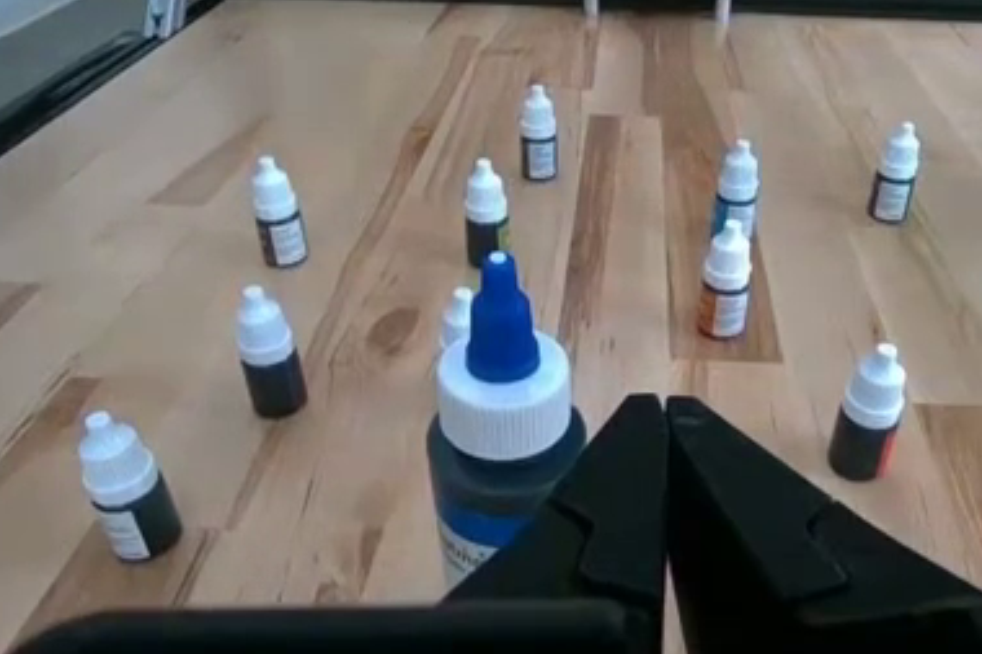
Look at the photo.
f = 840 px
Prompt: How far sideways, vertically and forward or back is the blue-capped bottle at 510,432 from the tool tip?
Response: Left: 0.027 m; down: 0.030 m; forward: 0.050 m.

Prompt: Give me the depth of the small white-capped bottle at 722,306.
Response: 0.325 m.

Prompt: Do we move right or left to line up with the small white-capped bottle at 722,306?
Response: Right.

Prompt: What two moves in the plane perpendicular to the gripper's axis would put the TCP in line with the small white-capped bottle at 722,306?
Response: Right: 0.040 m; down: 0.066 m.

